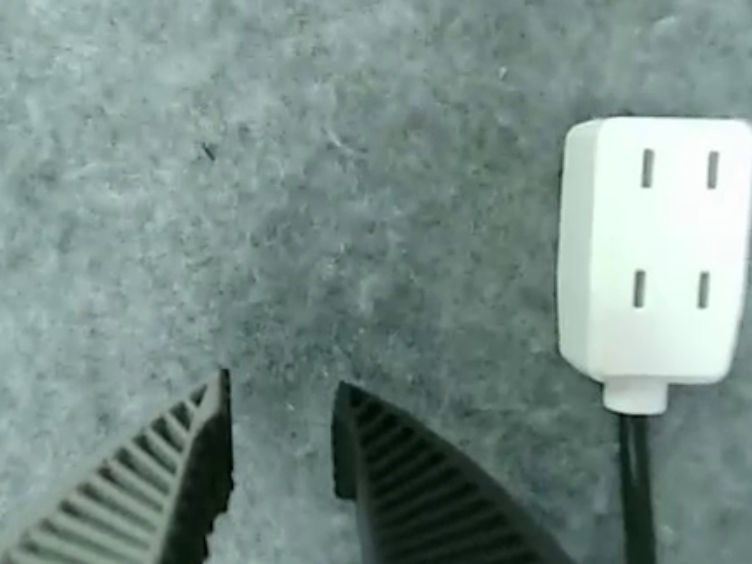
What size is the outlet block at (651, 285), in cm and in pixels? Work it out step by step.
Actual size ≈ 4.4 cm
Edge pixels: (646, 381), (661, 116)
Size in the image = √((661 - 646)² + (381 - 116)²) = 265 px
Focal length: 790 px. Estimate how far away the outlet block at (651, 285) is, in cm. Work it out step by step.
Depth = focal length × actual size / size in the image = 790 × 4.4 / 265 = 13.1 cm
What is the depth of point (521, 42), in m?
0.153
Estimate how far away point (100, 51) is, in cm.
14.8
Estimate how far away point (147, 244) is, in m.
0.146
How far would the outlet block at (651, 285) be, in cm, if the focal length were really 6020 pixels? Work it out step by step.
Depth = focal length × actual size / size in the image = 6020 × 4.4 / 265 = 100.0 cm
